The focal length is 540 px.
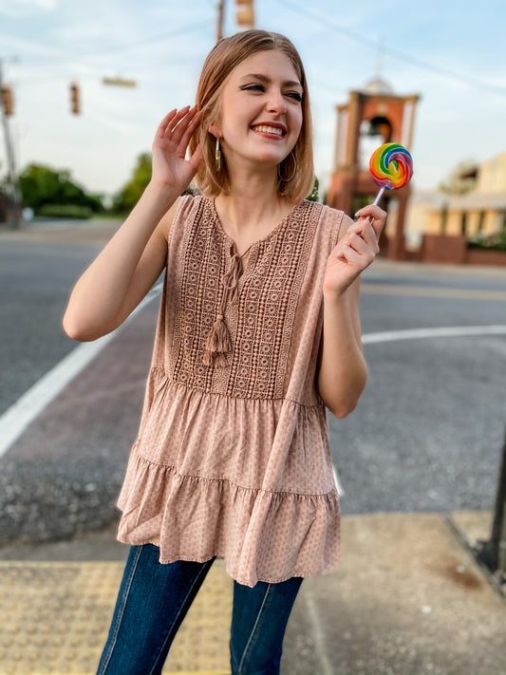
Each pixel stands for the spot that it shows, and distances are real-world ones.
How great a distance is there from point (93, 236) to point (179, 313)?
29746 mm

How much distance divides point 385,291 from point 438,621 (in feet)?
34.6

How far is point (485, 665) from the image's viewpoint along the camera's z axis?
217 cm

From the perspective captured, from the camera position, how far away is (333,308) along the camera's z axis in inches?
49.1

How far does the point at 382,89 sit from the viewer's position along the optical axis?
23047 millimetres

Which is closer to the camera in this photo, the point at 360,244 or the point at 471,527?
the point at 360,244

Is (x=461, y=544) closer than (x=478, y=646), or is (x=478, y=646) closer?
(x=478, y=646)

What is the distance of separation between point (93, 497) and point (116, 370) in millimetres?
2323

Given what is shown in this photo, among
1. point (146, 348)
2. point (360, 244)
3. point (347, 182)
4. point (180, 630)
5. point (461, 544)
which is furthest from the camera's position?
point (347, 182)

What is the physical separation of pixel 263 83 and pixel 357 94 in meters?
19.5

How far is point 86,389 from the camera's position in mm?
4902

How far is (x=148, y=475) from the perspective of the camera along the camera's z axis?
4.46ft

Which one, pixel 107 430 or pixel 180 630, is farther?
pixel 107 430

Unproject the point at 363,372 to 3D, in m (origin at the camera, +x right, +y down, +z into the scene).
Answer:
(0.27, 0.09, 1.34)

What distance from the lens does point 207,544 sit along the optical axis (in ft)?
4.39

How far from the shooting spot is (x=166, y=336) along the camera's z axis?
1.42m

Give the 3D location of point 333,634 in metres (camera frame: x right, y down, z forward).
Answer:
(0.34, 1.26, 2.30)

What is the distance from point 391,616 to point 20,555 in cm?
183

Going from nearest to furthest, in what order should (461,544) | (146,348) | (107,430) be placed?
(461,544), (107,430), (146,348)

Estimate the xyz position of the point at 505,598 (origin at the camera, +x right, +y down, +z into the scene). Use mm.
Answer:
(1175, 1215, 2521)

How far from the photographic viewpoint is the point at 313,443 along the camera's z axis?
54.7 inches

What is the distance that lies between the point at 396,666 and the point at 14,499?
228 centimetres

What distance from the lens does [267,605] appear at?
138cm
